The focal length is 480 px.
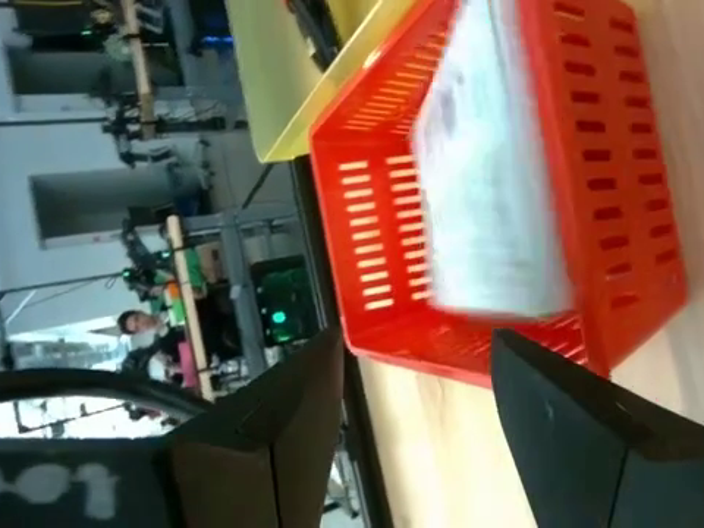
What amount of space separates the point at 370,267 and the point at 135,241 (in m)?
2.688

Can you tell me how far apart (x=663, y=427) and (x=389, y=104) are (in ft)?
0.579

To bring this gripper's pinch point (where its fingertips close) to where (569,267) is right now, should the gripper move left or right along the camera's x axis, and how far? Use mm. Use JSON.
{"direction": "right", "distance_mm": 35}

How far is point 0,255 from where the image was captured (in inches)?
127.68

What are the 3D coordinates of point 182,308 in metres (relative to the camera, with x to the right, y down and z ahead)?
(-0.903, 0.240, 2.585)

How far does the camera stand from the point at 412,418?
31.4cm

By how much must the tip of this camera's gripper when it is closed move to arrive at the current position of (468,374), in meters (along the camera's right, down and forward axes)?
(0.019, 0.013, 0.032)

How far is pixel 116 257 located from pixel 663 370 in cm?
381.4

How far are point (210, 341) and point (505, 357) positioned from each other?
2.787m

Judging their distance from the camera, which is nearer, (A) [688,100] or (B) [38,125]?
(A) [688,100]

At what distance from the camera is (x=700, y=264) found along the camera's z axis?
0.129m

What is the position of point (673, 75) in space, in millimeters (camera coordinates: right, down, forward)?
(91, -53, 128)

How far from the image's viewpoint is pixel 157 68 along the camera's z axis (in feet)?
9.930

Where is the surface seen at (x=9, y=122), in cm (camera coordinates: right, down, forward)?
(-230.2, -95.3, 330.2)

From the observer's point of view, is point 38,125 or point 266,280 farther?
point 38,125

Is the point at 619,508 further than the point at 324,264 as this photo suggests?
No

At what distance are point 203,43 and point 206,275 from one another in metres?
1.410

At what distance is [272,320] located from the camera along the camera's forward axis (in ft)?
8.263

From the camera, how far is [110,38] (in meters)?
2.863

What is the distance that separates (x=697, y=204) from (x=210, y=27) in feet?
10.511

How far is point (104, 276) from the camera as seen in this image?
11.020 feet

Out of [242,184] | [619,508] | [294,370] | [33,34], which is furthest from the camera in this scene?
[242,184]

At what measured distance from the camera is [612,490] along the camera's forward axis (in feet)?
0.194

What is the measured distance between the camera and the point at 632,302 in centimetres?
11.5

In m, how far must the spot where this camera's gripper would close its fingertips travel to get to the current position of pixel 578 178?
0.055

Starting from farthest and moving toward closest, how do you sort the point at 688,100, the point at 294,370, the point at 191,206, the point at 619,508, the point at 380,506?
the point at 191,206
the point at 380,506
the point at 688,100
the point at 294,370
the point at 619,508

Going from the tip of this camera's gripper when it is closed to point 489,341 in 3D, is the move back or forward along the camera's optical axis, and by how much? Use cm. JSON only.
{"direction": "forward", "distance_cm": 6.3}
